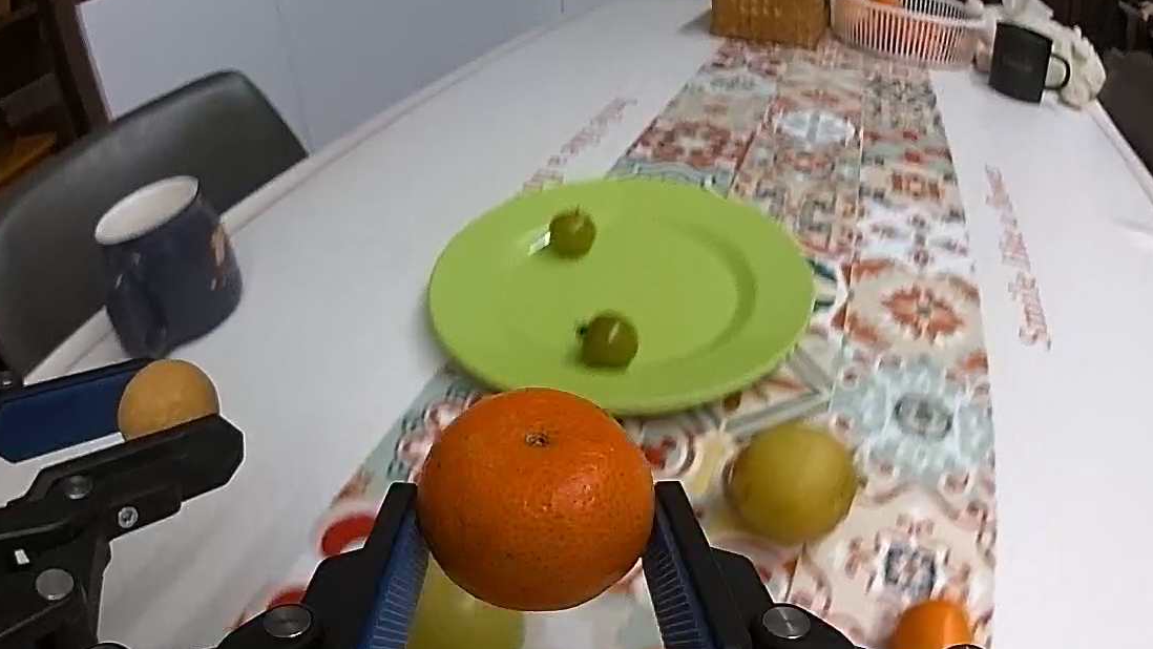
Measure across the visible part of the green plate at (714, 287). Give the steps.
Physical size ≈ 21.3 cm
Opposite edges: (428, 297), (813, 297)
Size in the image = 813 - 428 = 385 px
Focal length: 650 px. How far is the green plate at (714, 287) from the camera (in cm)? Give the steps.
Depth = focal length × physical size / size in the image = 650 × 21.3 / 385 = 36.0 cm
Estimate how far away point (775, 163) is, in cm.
50.4
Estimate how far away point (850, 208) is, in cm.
43.8
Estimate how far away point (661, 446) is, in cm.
28.8
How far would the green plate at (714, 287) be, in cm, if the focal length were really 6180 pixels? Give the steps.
Depth = focal length × physical size / size in the image = 6180 × 21.3 / 385 = 341.9 cm
